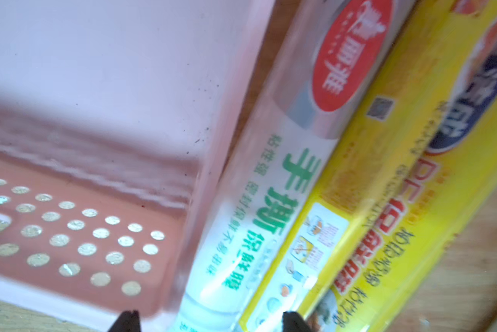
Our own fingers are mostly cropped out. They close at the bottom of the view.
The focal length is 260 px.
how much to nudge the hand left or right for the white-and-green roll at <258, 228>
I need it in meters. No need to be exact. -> right: 0.02 meters
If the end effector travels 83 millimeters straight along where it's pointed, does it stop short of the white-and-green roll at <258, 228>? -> no
